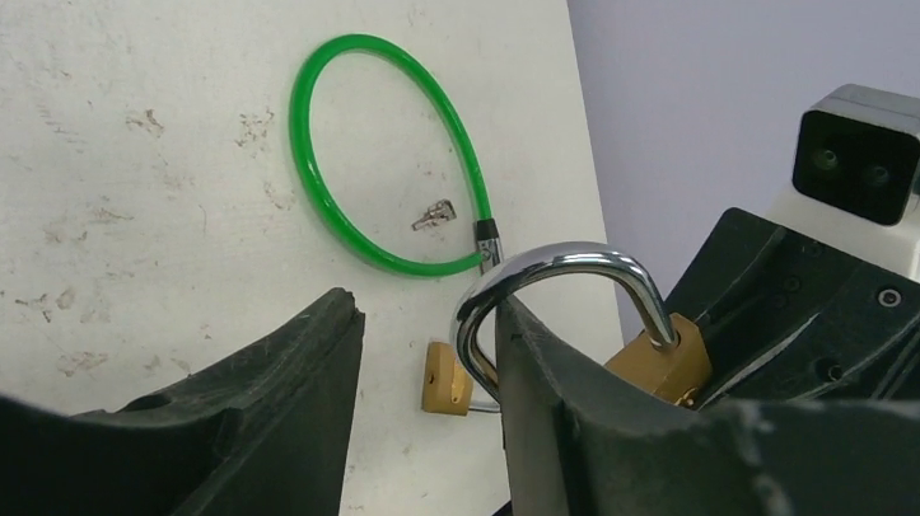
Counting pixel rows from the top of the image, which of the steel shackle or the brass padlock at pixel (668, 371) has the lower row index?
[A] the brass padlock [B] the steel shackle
[B]
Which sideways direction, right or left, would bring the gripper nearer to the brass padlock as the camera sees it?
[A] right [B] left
[A]
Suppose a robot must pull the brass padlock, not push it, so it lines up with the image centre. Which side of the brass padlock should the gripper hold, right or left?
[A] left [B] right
[A]
